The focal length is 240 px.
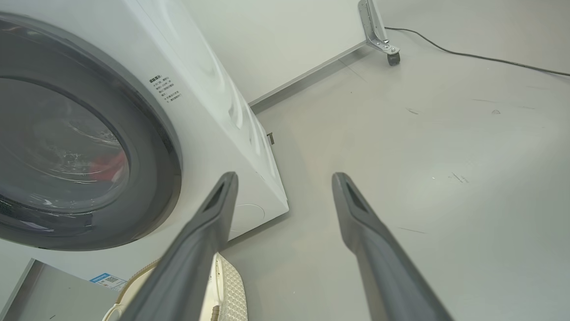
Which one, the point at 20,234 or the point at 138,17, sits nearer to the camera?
the point at 138,17

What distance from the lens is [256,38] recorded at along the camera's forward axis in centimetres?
87.6

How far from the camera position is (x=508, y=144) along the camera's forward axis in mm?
525

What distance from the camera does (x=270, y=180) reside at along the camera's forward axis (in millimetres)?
570

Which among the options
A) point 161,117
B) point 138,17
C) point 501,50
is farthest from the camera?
point 501,50

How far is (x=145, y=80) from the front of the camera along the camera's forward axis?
0.345m

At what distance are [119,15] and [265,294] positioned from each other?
0.553m

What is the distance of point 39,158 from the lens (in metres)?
0.458

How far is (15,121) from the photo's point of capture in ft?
1.261

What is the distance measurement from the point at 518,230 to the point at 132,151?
0.668m

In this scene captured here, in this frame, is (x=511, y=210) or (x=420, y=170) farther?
(x=420, y=170)

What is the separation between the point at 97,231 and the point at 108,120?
25.3 cm

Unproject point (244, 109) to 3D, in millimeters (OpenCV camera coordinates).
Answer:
(-118, -148, 693)

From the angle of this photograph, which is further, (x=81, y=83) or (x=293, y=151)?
(x=293, y=151)

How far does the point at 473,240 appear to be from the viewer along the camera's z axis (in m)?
0.434

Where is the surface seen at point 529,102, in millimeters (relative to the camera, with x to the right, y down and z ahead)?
(581, -138, 569)

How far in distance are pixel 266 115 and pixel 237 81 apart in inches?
7.21

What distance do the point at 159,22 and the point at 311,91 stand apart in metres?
0.740

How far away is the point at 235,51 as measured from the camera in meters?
0.889

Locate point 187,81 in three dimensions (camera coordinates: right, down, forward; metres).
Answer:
(-0.151, -0.122, 0.364)

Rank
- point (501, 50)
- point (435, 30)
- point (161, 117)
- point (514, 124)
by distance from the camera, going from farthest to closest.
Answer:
1. point (435, 30)
2. point (501, 50)
3. point (514, 124)
4. point (161, 117)

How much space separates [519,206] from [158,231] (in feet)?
2.370

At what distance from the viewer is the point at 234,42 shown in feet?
2.846
